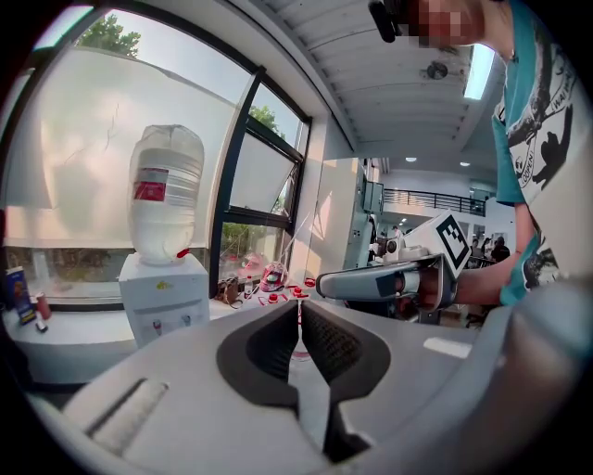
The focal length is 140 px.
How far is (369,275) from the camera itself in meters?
0.121

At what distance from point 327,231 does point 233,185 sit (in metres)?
0.997

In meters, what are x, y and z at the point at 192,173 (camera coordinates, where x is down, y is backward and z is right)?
(-0.205, -0.386, -0.361)

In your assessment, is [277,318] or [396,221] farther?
[396,221]

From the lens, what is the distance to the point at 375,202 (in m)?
1.723

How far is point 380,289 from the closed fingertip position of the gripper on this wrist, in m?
0.070

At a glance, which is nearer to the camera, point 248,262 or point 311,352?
point 311,352

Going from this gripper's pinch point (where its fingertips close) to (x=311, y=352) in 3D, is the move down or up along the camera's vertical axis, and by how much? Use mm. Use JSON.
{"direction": "down", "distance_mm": 37}

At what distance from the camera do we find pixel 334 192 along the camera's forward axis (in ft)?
4.599

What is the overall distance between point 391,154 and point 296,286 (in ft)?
9.031

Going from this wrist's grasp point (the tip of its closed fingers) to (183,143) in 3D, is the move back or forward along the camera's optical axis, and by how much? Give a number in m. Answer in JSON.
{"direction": "forward", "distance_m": 0.213}

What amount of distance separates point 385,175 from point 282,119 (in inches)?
275.68

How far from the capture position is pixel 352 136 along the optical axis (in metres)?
2.033

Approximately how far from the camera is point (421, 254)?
0.399 feet

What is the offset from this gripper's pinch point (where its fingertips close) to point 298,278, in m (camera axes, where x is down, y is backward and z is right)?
(0.482, -1.512, -0.002)

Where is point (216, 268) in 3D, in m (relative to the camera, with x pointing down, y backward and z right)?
(0.263, -0.956, -0.623)

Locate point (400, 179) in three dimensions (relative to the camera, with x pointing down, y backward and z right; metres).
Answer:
(-2.754, -5.846, 5.160)

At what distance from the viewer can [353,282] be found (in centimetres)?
12.4

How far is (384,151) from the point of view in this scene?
2150mm

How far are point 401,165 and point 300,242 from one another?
7.069 metres

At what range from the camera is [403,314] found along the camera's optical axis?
0.128m

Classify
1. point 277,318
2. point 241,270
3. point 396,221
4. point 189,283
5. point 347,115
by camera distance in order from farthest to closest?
point 396,221 → point 347,115 → point 241,270 → point 189,283 → point 277,318

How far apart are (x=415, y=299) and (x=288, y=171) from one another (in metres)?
1.680

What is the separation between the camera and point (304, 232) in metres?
1.603

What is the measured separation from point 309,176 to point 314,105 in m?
0.936

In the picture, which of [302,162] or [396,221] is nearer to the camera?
[302,162]

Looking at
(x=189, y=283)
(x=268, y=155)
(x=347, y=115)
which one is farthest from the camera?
(x=347, y=115)
